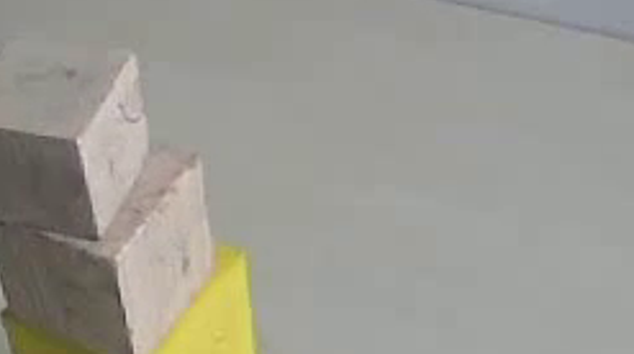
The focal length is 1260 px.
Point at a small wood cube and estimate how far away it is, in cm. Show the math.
Pixel: (50, 129)
Opposite edges: (43, 229), (57, 50)
Apparent span = sqrt((57 - 43)**2 + (229 - 50)**2) = 180 px
True span ~ 5.1 cm
Distance from the camera = focal length * true span / apparent span = 1260 * 5.1 / 180 = 35.7 cm
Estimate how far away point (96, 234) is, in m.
0.361
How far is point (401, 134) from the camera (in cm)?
67.4
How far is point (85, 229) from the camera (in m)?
0.360
